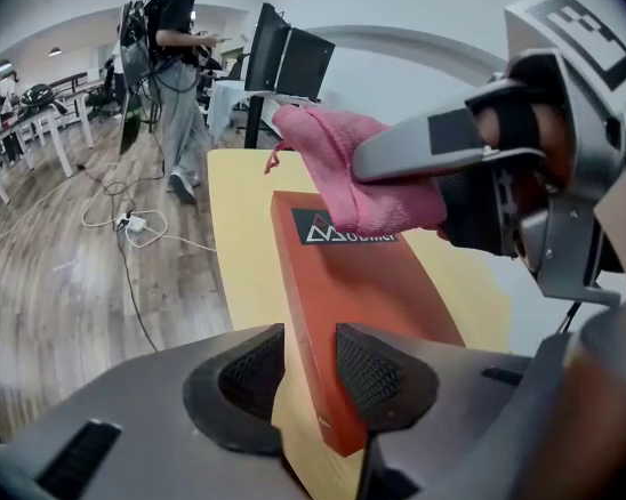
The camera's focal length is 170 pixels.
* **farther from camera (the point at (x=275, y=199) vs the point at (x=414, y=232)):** the point at (x=414, y=232)
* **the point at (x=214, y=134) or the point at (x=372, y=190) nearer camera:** the point at (x=372, y=190)
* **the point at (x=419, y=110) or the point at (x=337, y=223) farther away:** the point at (x=419, y=110)
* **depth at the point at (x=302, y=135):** 11.8 cm
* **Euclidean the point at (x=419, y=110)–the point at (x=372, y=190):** 126.3 cm
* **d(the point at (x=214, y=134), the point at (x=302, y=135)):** 154.5 cm
